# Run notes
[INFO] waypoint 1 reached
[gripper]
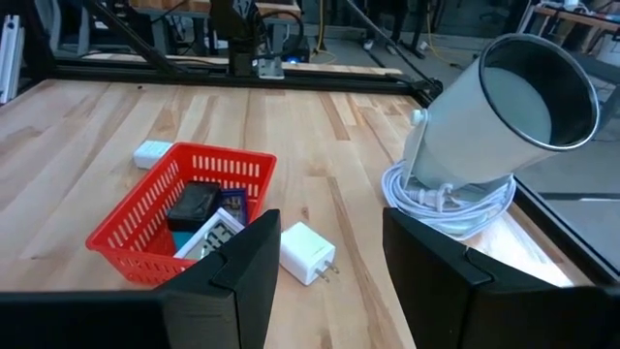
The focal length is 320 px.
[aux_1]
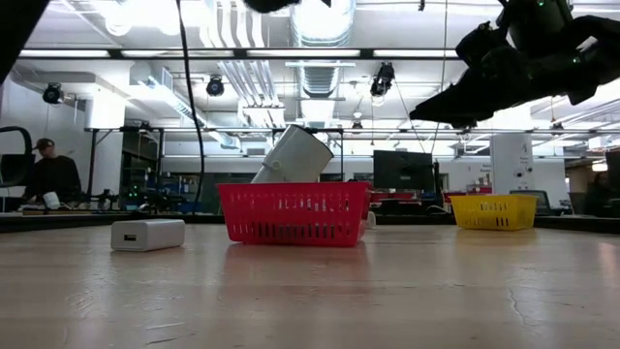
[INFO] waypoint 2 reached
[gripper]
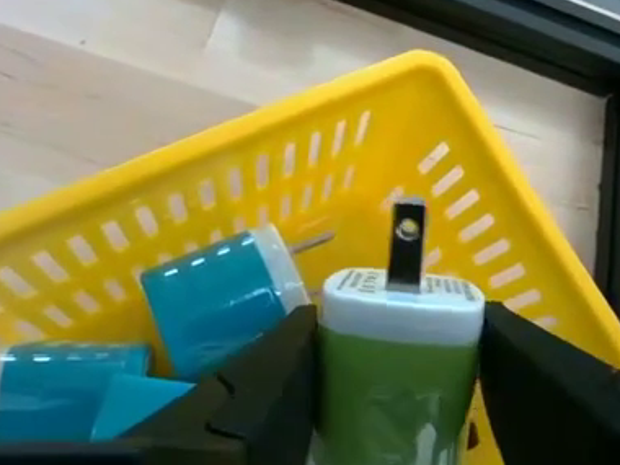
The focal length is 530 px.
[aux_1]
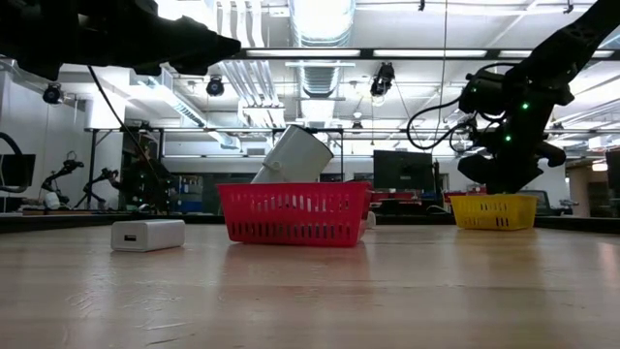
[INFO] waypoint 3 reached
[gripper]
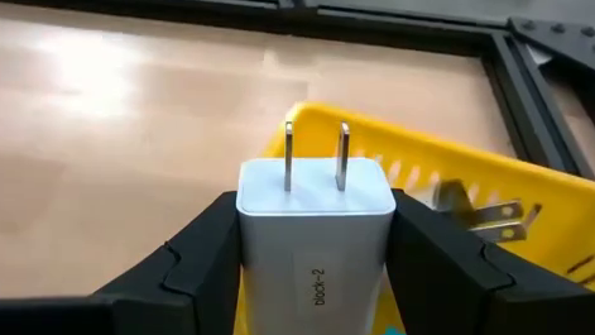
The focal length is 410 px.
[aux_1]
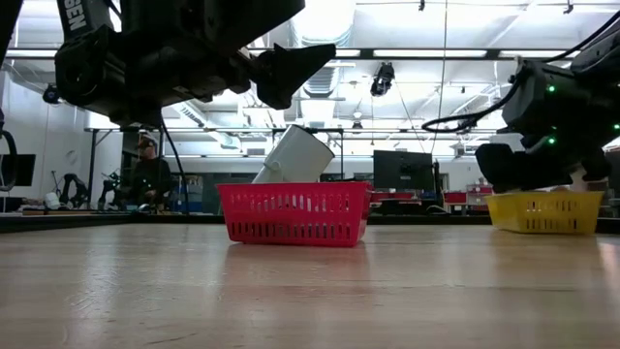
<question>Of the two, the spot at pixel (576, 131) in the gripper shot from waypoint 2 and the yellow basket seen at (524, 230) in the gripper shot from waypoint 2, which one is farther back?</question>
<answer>The spot at pixel (576, 131) in the gripper shot from waypoint 2</answer>
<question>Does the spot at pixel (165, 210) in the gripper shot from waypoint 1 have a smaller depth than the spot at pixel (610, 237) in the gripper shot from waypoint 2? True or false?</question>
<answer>False</answer>
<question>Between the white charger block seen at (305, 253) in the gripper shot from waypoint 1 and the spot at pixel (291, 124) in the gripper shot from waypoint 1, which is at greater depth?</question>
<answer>The spot at pixel (291, 124) in the gripper shot from waypoint 1</answer>
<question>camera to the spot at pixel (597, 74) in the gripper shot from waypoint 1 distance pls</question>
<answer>261.9 cm</answer>
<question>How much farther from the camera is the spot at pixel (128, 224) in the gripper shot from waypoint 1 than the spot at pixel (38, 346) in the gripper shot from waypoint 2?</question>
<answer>15.6 cm</answer>
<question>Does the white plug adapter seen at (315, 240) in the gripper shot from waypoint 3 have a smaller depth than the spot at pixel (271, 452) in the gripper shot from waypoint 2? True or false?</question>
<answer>False</answer>
